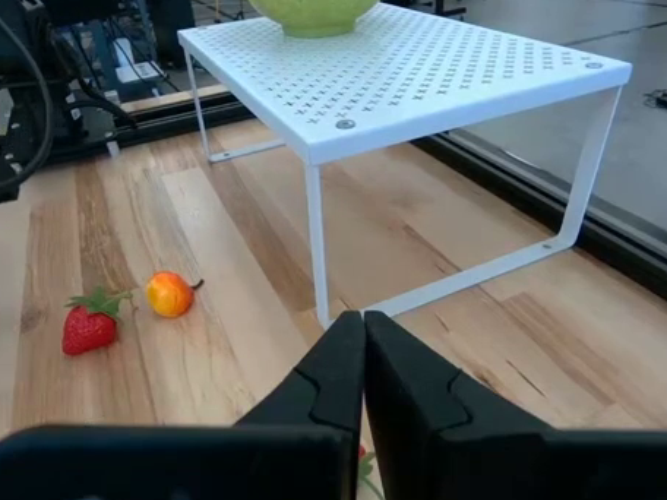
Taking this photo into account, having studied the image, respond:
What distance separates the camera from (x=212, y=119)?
2.019 feet

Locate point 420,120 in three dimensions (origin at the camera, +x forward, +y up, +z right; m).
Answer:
(0.249, 0.068, 0.045)

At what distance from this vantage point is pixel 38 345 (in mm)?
315

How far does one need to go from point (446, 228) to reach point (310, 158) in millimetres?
208

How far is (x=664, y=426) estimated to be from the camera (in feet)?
0.820

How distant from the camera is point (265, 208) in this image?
1.463 feet

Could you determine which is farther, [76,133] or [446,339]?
[76,133]

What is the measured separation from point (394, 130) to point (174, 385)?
0.196 m

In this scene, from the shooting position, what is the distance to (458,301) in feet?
1.089

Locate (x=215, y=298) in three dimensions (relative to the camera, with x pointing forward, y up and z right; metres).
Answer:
(0.346, -0.036, -0.087)

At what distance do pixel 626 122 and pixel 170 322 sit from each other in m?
3.162

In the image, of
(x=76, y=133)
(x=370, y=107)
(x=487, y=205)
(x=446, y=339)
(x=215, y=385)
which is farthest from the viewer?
(x=76, y=133)

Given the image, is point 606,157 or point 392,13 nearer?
point 392,13

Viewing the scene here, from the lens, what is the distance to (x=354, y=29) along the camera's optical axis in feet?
1.357

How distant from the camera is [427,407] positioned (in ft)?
0.208

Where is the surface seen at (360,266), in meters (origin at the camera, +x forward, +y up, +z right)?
(0.369, -0.013, 0.021)

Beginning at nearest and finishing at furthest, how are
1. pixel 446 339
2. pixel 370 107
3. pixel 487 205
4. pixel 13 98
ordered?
pixel 370 107 < pixel 446 339 < pixel 487 205 < pixel 13 98

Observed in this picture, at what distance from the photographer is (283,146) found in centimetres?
55.6

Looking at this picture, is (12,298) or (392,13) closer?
(12,298)

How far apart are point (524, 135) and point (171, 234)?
8.199 feet

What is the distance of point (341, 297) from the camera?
0.341 m

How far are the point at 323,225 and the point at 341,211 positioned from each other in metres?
0.028
